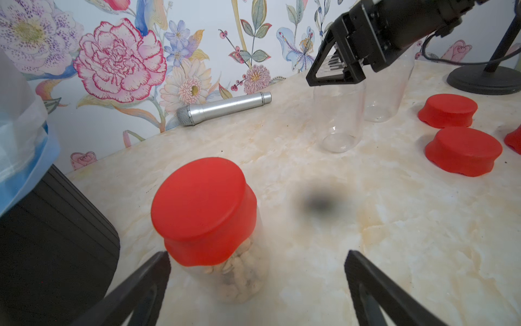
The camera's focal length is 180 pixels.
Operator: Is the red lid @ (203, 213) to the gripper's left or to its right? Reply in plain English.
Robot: Left.
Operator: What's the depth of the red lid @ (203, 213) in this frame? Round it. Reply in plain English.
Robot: Its depth is about 11 centimeters.
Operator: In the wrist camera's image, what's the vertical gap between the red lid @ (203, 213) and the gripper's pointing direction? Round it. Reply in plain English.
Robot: 1 centimeter up in the tool frame.
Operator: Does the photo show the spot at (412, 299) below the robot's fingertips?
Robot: Yes.
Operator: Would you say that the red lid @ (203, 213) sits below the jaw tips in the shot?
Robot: No.
